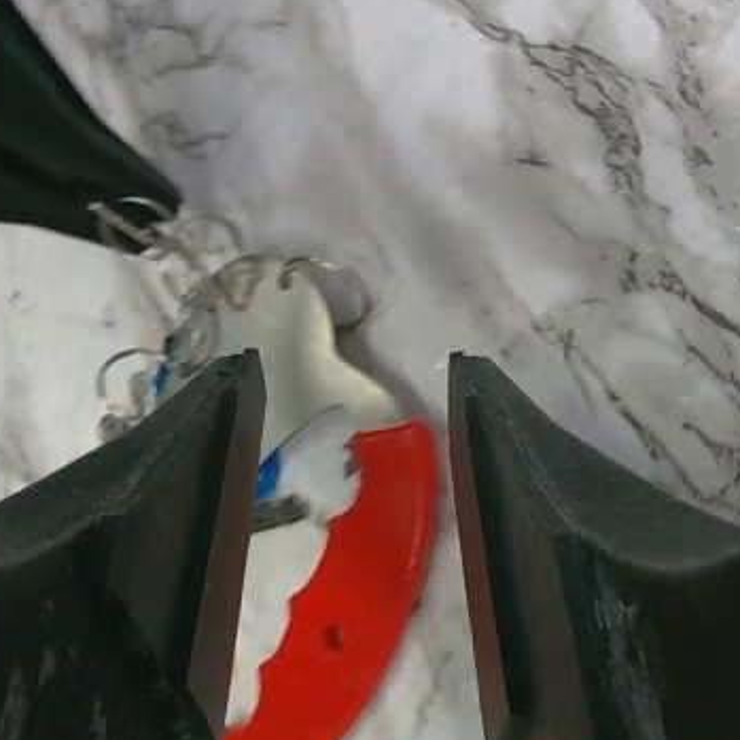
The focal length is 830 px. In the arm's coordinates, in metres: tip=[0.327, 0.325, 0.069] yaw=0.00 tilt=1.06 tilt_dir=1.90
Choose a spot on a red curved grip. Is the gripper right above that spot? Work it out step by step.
Red curved grip: at (346, 626)
Where the gripper would land: (472, 369)
Error right in the picture ≈ -0.035 m
Error up in the picture ≈ -0.063 m
Picture right, in the arm's axes = (cos(yaw), sin(yaw)) = (cos(0.00), sin(0.00)) = (1.000, 0.000)
Picture up, in the arm's axes = (-sin(yaw), cos(yaw)) = (0.000, 1.000)
Move = error right × picture right + error up × picture up = -0.035 × (1.000, 0.000) + (-0.063) × (0.000, 1.000) = (-0.035, -0.063) m
Target = tip + move = (0.327, 0.325) + (-0.035, -0.063) = (0.292, 0.262) m
Length of the move = √((-0.035)² + (-0.063)²) = 0.072 m
Lined up (within 0.02 m)? 0.072 ≥ 0.02, so no
